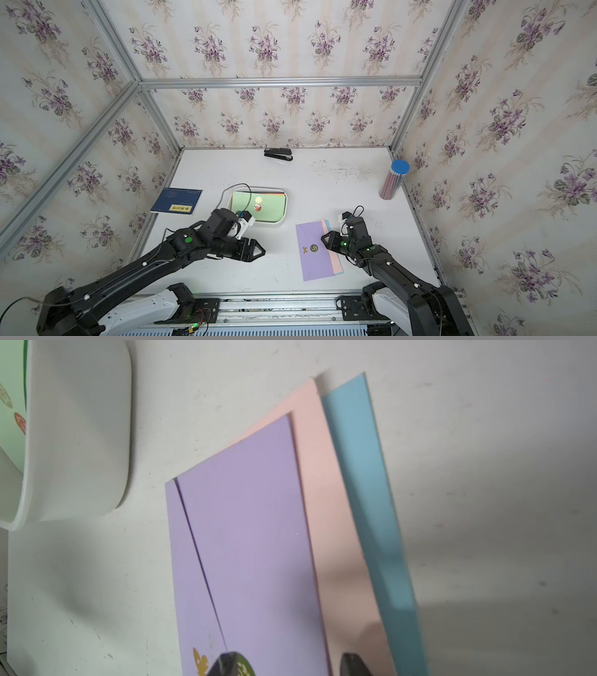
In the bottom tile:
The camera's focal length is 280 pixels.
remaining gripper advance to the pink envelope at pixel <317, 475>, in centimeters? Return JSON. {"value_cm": 4.9}
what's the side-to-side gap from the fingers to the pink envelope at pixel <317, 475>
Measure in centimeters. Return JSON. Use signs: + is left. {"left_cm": -1.4}
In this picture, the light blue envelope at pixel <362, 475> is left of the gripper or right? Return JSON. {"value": "right"}
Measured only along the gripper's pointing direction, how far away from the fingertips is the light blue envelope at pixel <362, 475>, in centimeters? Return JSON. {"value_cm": 3.8}
